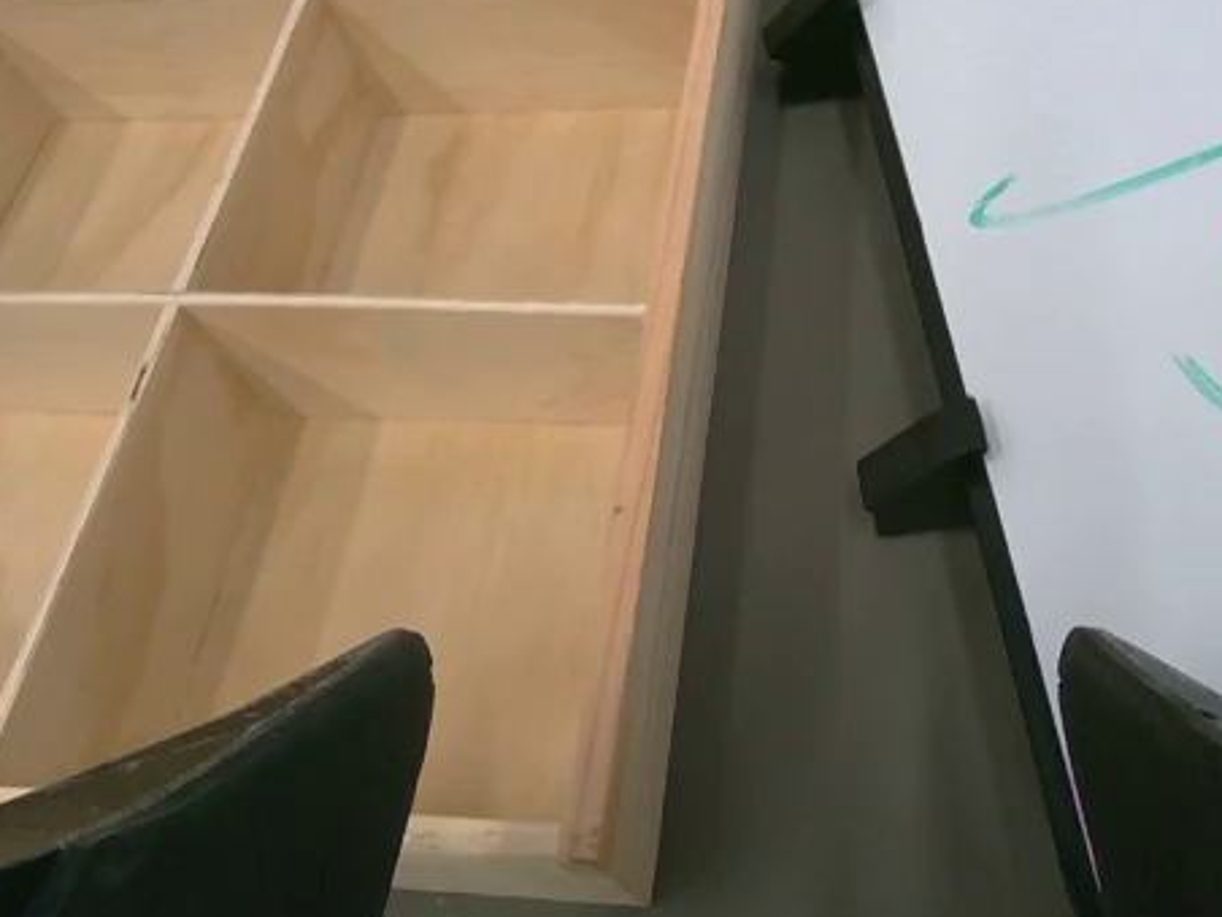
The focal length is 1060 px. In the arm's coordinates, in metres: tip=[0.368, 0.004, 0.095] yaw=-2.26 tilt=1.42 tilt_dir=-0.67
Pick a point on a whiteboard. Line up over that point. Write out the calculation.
Whiteboard: pixel (1204, 179)
Going straight down, the gripper lands at: (782, 811)
Gap right in the picture ~ 0.087 m
Gap up in the picture ~ 0.102 m
Picture right, in the arm's axes = (cos(yaw), sin(yaw)) = (cos(-2.26), sin(-2.26)) = (-0.636, -0.772)
Picture up, in the arm's axes = (-sin(yaw), cos(yaw)) = (0.772, -0.636)
Move = gap right * picture right + gap up * picture up = 0.087 * (-0.636, -0.772) + 0.102 * (0.772, -0.636) = (0.023, -0.132) m
Target = tip + move = (0.368, 0.004) + (0.023, -0.132) = (0.391, -0.128) m
Distance to move = sqrt(0.023**2 + (-0.132)**2) = 0.134 m
Lined up to begin with (within 0.02 m)? 0.134 >= 0.02, so no
